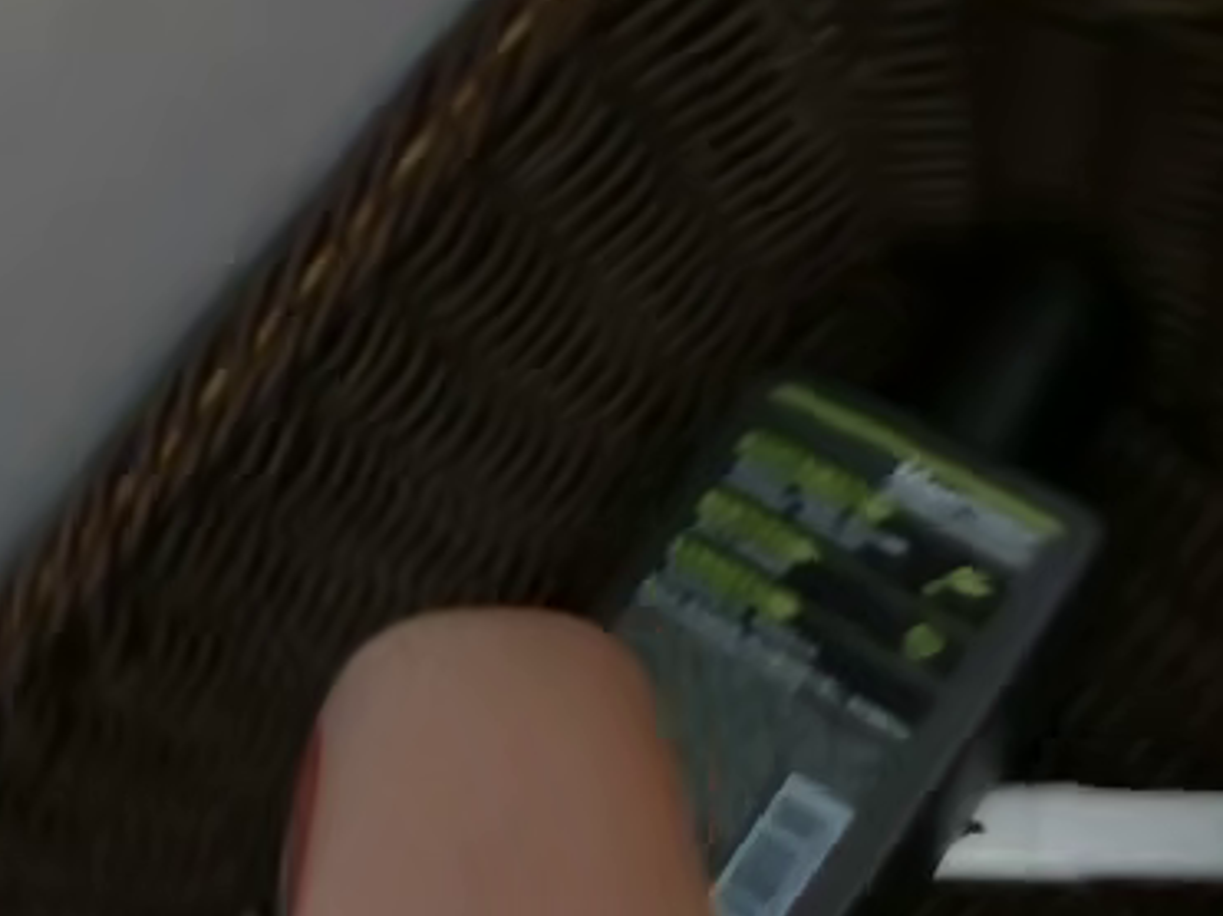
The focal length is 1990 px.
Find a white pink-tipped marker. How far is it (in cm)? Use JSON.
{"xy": [1109, 835], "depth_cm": 31.6}
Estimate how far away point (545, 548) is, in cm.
35.9
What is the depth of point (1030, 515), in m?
0.29
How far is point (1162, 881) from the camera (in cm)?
31.9
